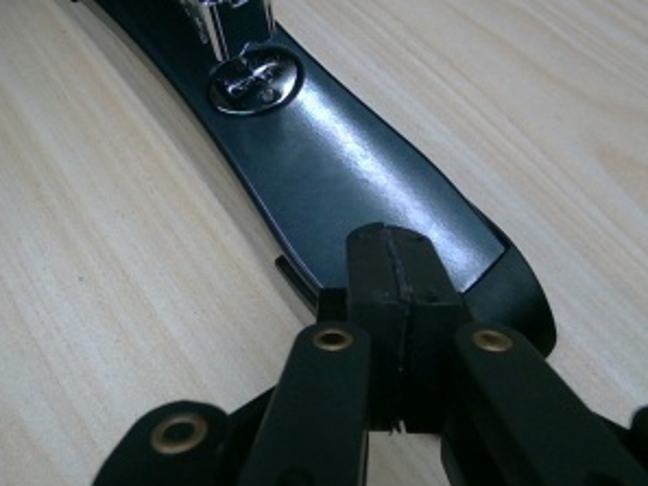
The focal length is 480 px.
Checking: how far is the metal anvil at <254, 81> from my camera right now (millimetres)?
around 136mm
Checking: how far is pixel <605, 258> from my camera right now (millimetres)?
around 131mm
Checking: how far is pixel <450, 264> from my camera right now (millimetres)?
around 114mm
